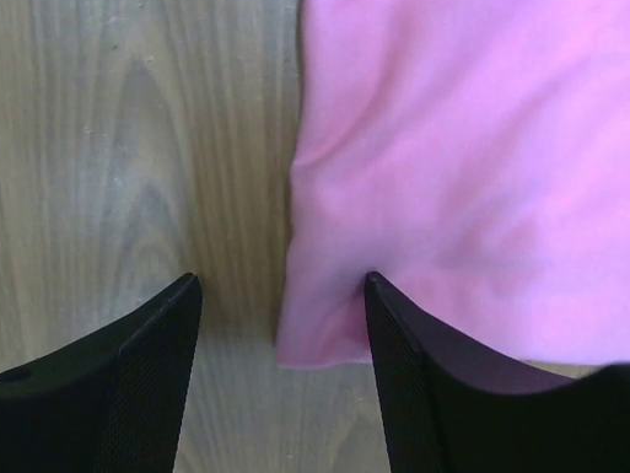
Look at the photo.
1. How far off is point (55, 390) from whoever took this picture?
6.5 cm
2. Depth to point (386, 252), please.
14.9 cm
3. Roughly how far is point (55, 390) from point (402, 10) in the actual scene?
12.1 cm
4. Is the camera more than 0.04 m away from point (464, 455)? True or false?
true
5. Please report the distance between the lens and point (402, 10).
13.1 cm
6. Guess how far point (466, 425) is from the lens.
6.2 cm
